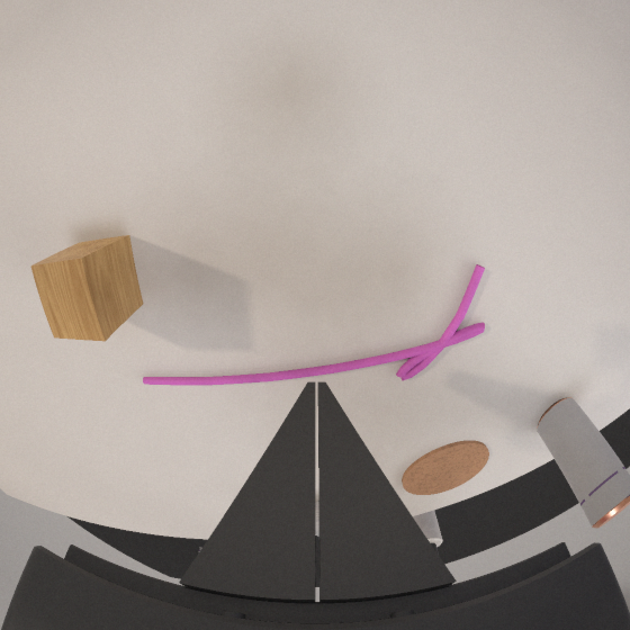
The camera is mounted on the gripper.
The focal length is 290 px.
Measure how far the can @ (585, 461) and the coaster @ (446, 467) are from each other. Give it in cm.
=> Between the can @ (585, 461) and the coaster @ (446, 467), the distance is 14.0 centimeters.
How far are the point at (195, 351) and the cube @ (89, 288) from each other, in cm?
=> The Euclidean distance from the point at (195, 351) to the cube @ (89, 288) measures 8.5 centimeters.
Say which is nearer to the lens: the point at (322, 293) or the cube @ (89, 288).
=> Between the point at (322, 293) and the cube @ (89, 288), the one closer to the camera is the cube @ (89, 288).
